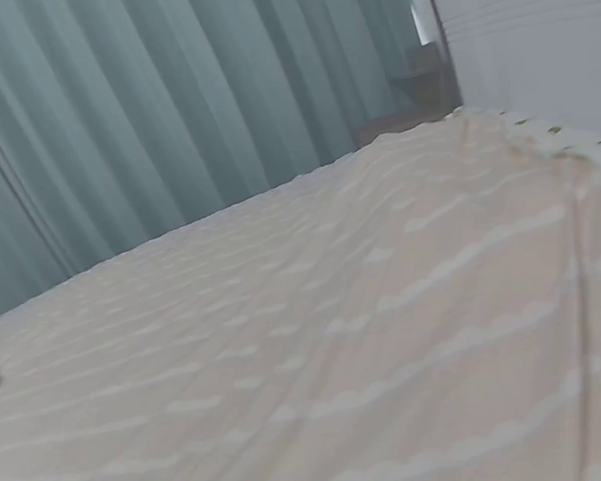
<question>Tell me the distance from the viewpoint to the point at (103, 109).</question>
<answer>149.0cm</answer>
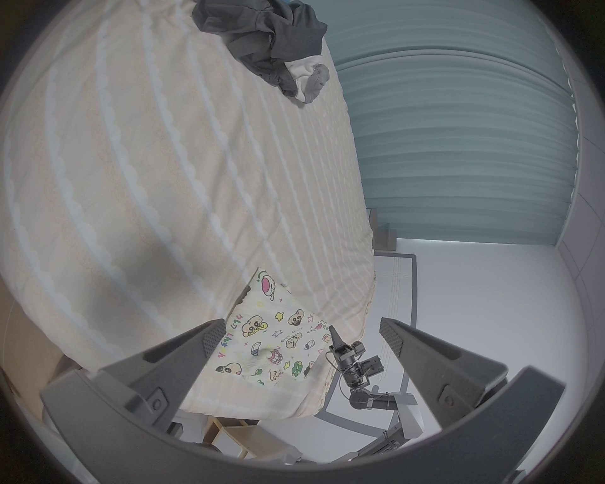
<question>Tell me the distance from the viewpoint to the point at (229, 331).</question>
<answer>23.6cm</answer>
